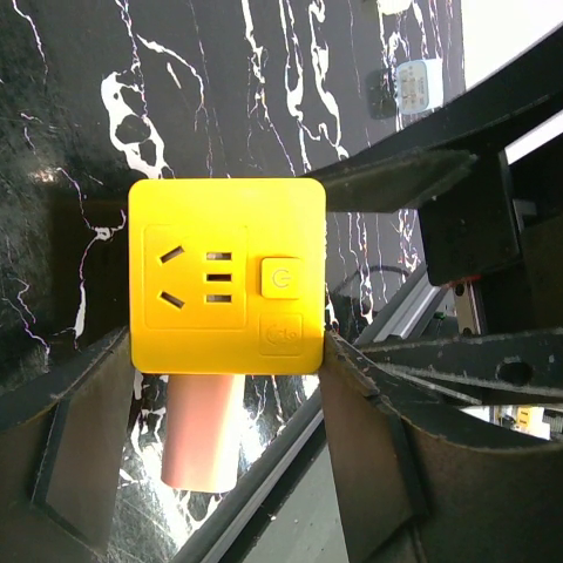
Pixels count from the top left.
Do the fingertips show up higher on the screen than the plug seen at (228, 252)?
no
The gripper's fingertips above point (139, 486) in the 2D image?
yes
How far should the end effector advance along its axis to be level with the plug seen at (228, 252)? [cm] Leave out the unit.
1.3
